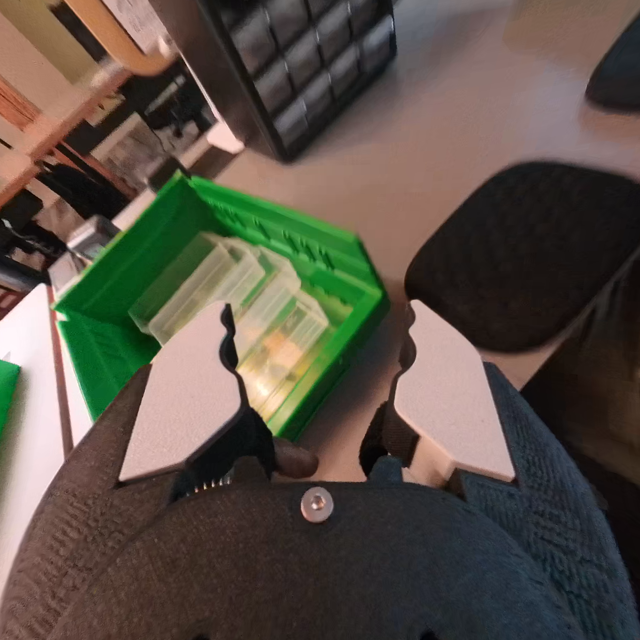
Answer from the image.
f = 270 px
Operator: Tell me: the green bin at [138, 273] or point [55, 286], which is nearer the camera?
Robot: The closer one is the green bin at [138, 273].
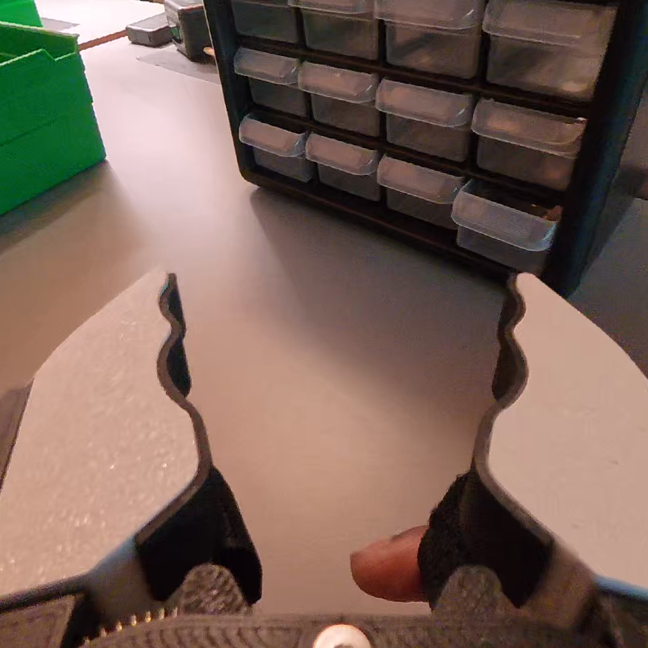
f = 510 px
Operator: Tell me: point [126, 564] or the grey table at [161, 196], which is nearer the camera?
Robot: The closer one is point [126, 564].
